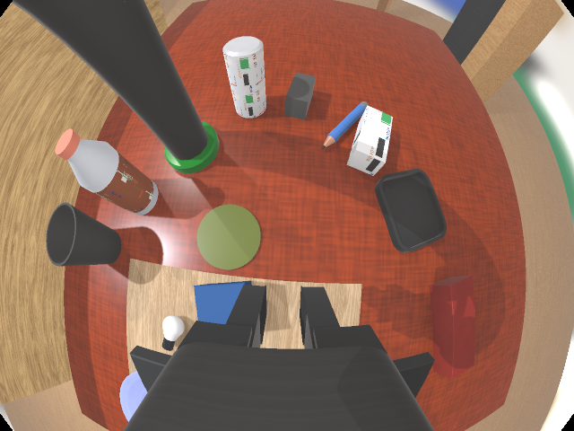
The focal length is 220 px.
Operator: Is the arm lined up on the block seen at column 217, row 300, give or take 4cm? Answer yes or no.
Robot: No.
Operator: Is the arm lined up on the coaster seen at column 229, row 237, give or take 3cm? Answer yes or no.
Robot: No.
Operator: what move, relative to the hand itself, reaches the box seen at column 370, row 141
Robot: Right 12.2cm, up 13.9cm and forward 17.4cm.
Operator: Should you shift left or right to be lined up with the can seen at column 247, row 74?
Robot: Left.
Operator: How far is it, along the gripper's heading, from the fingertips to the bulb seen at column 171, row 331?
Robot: 9.0cm.
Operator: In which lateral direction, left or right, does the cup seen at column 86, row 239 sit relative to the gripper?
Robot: Left.
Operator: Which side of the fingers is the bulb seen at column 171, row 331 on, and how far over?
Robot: Left 14.3cm.
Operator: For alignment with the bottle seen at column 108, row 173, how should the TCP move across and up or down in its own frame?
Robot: Left 19.7cm and up 9.0cm.
